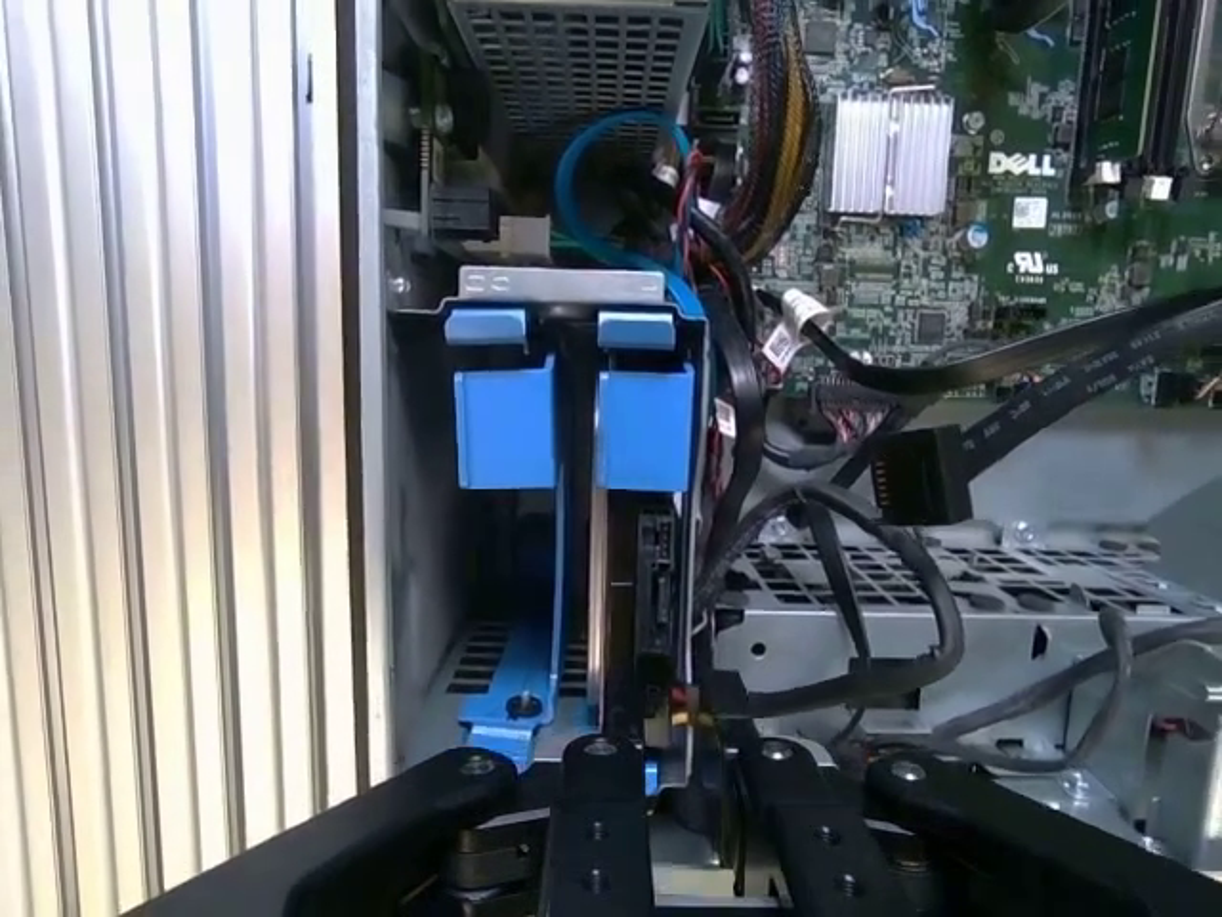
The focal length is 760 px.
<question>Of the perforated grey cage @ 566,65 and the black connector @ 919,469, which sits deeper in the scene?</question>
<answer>the perforated grey cage</answer>
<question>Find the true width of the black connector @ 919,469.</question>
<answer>approx. 0.013 meters</answer>
